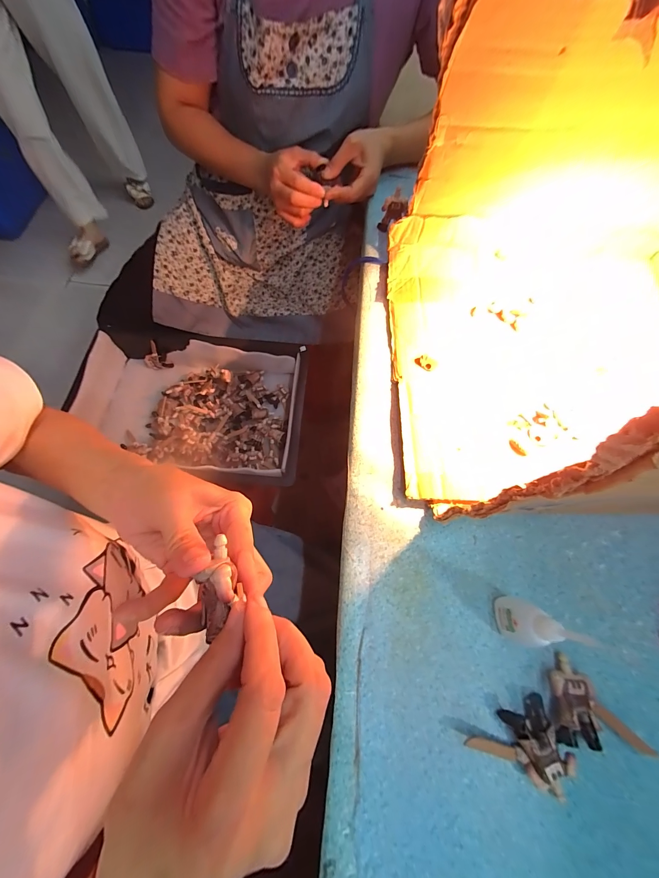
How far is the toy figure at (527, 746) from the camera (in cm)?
23.2
